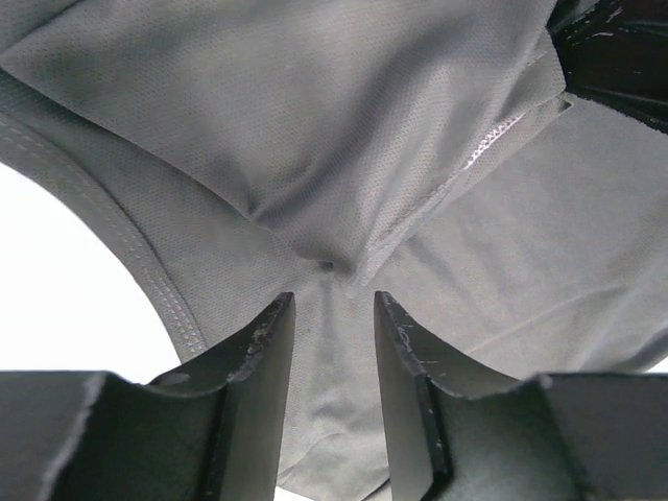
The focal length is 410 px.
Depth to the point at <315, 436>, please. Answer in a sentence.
The range from the camera to the point at <315, 436> is 21.6 centimetres.
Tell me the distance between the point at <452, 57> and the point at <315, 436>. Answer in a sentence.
In the real scene, the point at <452, 57> and the point at <315, 436> are separated by 18.9 centimetres, point to point.
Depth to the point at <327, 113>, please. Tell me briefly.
The depth of the point at <327, 113> is 14.3 centimetres.
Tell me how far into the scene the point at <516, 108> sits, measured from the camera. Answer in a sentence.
From the viewpoint of this photo, the point at <516, 108> is 15.1 centimetres away.
